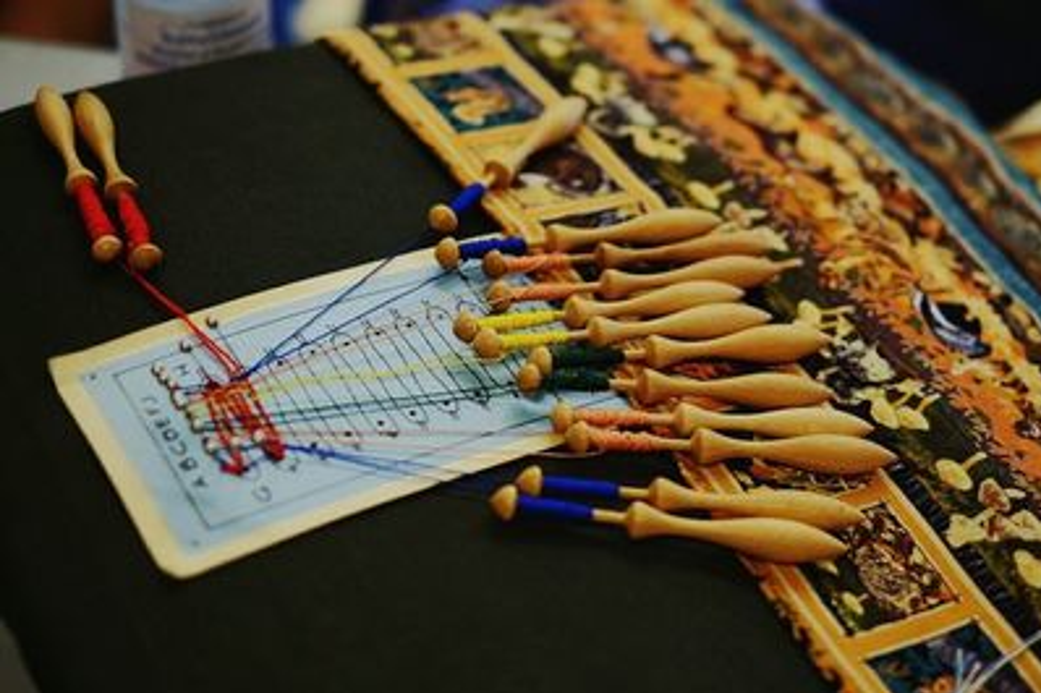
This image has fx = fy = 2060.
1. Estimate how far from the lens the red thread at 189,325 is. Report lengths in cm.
Maybe 61.8 cm.
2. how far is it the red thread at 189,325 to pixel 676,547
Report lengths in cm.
approx 16.1 cm
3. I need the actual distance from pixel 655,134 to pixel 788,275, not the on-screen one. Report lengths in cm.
approx 8.2 cm
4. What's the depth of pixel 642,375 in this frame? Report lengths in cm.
Pixel 642,375 sits about 61.9 cm away.
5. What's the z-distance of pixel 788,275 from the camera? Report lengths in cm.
Around 69.1 cm.
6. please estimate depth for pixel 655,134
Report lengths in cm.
Around 73.5 cm.
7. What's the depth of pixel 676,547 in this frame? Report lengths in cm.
It's about 59.3 cm away.
